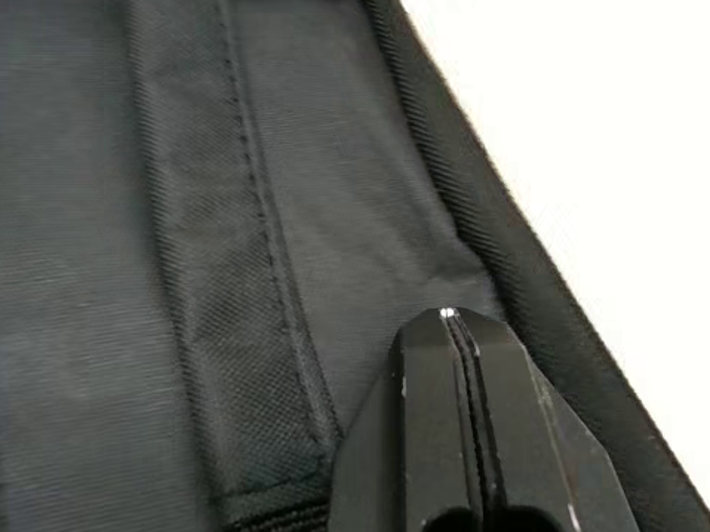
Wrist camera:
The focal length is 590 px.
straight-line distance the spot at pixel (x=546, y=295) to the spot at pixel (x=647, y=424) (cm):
2.6
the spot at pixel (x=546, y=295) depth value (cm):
10.1
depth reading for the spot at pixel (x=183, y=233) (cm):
9.6
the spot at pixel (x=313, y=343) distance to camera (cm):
9.4
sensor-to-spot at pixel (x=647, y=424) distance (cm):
9.0
